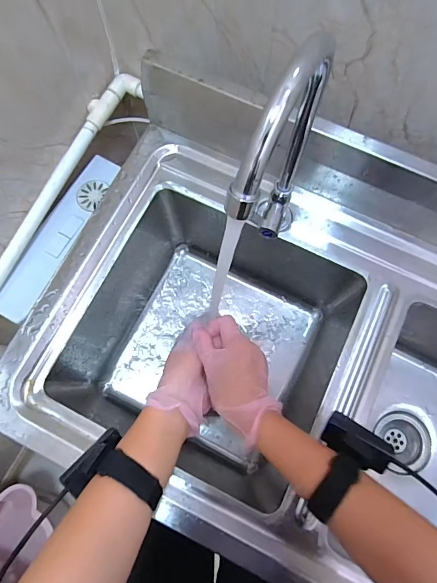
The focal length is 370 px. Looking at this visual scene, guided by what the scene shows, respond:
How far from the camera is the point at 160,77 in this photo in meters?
0.503

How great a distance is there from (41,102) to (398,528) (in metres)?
0.720

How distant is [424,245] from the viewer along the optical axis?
0.544 m

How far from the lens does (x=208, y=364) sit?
41.8cm

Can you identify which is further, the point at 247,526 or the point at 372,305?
the point at 372,305

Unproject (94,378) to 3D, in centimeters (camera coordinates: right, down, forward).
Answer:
(-23.9, 16.8, 70.9)

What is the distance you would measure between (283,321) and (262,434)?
41.7cm

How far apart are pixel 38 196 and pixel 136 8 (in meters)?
0.347

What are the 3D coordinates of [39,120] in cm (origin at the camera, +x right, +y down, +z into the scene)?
(-29.5, -28.1, 60.4)

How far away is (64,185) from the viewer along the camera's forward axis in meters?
0.717

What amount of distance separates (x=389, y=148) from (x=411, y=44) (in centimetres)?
11.2

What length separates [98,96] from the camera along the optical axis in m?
0.698

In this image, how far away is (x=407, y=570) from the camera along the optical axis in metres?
0.288

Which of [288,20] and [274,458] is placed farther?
[288,20]

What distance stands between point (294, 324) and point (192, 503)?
41.1 centimetres

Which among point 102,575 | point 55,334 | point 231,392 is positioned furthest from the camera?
point 55,334

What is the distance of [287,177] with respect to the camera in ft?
1.491

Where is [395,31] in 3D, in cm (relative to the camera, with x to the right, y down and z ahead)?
(20.2, -29.6, 41.8)

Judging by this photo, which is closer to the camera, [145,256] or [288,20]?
[288,20]

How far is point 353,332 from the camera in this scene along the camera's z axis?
1.691 ft

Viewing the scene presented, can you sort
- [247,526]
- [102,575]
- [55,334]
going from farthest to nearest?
[55,334] → [247,526] → [102,575]

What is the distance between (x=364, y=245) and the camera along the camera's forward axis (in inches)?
22.14

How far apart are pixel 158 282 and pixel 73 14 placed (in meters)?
0.471
